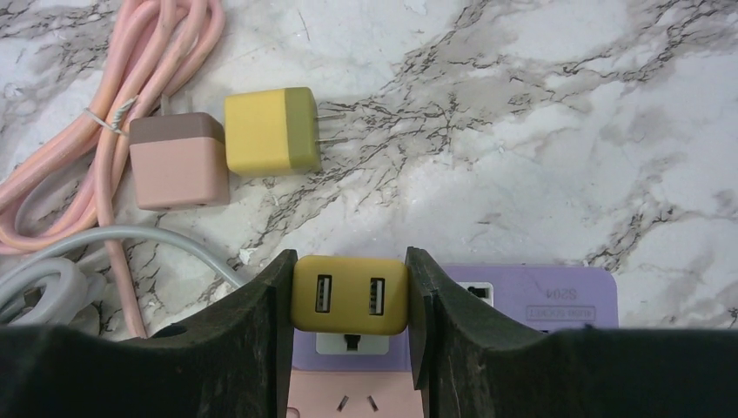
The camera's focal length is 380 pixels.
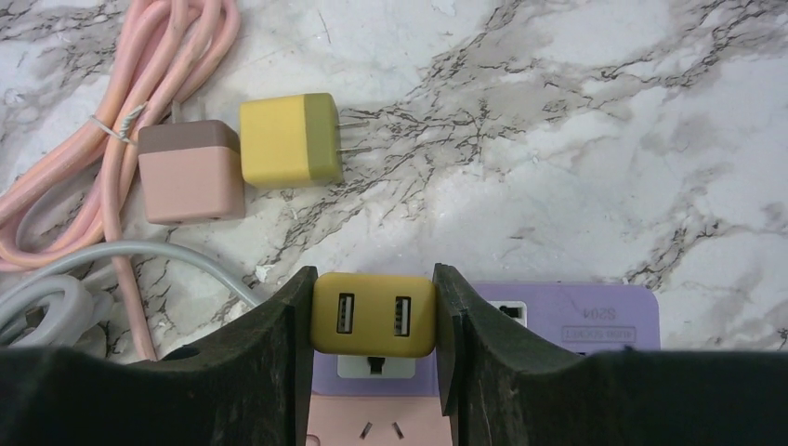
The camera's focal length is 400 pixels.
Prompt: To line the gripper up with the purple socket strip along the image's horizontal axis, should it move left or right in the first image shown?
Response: Right

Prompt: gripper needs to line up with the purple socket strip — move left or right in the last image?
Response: Right

